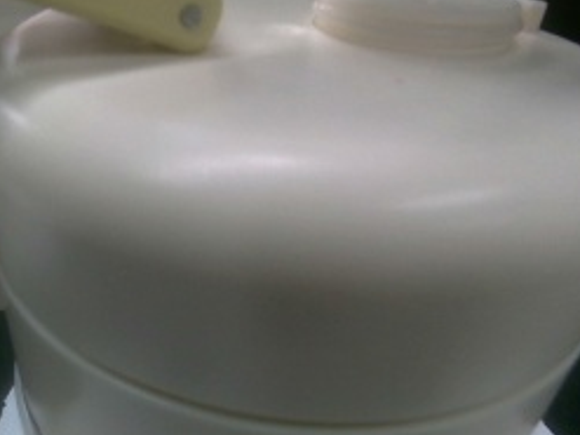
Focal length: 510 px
How far is the point at 228,403 from me, looking through this camera? I need it in cm. -> approximately 4.6 centimetres
Determine whether the point at 31,156 is positioned at a distance of less than 6 centimetres from the camera. Yes or no? -> yes
Tell me the distance between the point at 83,238 and the point at 3,161. I need it in cm. -> approximately 1.1 centimetres
Depth reading at the point at 88,210? I need it in cm. -> approximately 3.9 centimetres
From the camera, how far is the point at 353,212? I need it in cm. -> approximately 3.9 centimetres
